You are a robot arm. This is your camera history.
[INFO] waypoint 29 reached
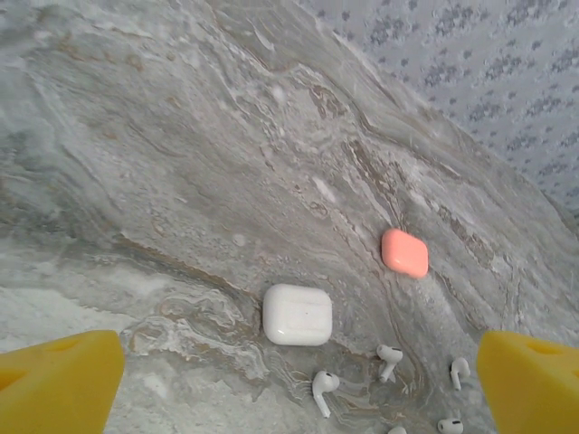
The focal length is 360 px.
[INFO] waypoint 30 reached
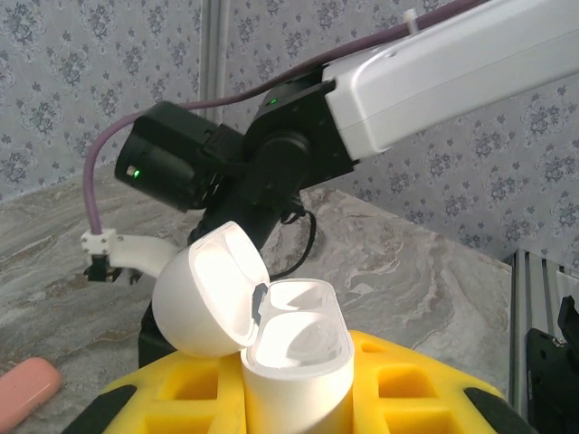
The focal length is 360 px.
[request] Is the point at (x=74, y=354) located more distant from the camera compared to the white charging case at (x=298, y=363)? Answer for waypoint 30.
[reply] yes
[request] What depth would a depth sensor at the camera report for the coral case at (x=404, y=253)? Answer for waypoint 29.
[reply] roughly 357 mm
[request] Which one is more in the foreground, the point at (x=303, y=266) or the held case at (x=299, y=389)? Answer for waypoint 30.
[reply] the held case at (x=299, y=389)
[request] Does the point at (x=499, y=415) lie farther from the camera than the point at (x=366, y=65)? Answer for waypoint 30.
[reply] no
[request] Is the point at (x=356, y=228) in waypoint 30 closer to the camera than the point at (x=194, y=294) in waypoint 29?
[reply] no
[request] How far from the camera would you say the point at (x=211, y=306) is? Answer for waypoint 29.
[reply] roughly 250 mm
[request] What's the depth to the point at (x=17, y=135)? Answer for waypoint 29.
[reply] roughly 219 mm
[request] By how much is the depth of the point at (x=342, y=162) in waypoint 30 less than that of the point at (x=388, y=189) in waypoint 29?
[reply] 184 mm
